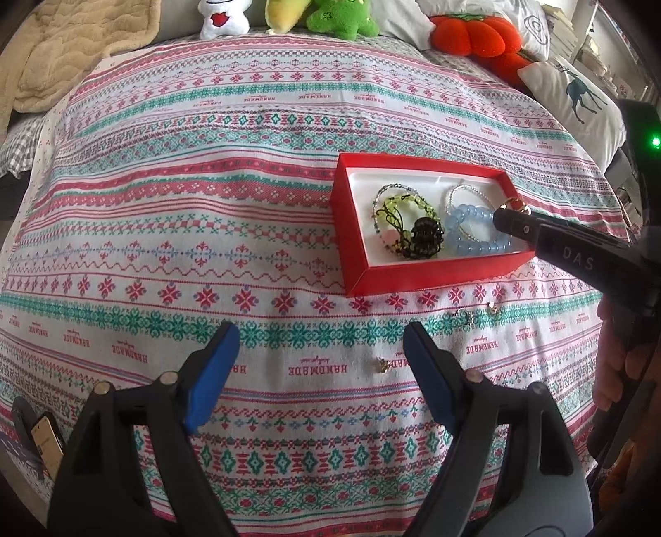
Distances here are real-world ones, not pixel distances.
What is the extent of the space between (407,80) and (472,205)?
0.846ft

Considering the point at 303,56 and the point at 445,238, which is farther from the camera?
the point at 303,56

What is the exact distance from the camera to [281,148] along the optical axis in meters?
0.23

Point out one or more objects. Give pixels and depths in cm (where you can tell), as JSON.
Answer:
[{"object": "green bead bracelet", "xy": [406, 207]}, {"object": "red box", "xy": [350, 231], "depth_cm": 16.4}, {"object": "blue bead bracelet", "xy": [464, 225]}]

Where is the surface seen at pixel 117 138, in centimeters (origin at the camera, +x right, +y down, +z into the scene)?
(-25.1, -15.2, 21.4)

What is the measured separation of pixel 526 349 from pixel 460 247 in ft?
0.46

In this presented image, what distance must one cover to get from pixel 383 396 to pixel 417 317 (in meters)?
0.07

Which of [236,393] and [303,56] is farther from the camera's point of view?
[303,56]

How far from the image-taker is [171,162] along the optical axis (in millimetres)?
212

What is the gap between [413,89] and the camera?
30.1 centimetres

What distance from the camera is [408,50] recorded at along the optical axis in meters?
0.44

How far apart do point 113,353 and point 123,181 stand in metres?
0.17

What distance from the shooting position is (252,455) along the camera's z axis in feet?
0.41

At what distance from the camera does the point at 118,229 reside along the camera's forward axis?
168 mm

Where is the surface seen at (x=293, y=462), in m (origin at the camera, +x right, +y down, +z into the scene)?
(-0.017, 0.132, 0.127)

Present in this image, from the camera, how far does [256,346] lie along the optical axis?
165mm

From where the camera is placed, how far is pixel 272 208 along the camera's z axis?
0.21 metres

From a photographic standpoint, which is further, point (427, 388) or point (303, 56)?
point (303, 56)
